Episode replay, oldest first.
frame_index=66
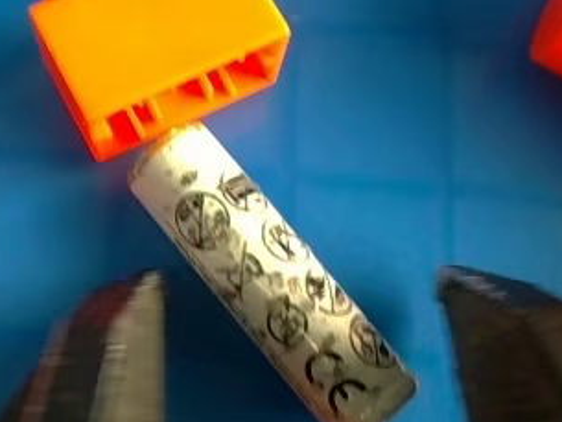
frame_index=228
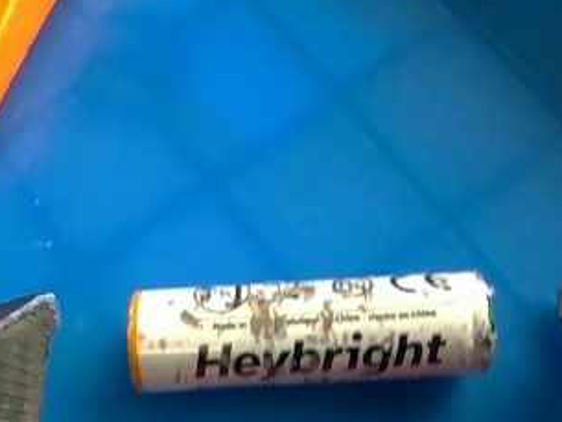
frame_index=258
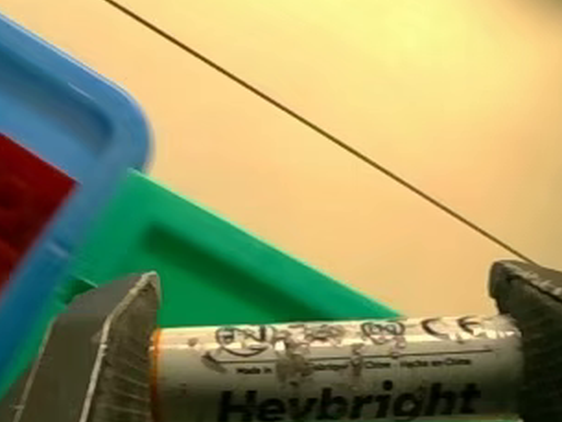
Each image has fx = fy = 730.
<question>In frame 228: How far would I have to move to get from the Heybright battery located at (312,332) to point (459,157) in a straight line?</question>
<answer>about 1.6 in</answer>
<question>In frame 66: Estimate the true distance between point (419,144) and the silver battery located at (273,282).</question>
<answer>about 1.6 in</answer>
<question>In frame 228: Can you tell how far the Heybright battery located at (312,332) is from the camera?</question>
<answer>about 3.5 in</answer>
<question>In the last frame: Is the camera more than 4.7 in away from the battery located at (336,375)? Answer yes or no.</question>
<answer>no</answer>
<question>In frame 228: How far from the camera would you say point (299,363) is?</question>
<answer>about 3.5 in</answer>
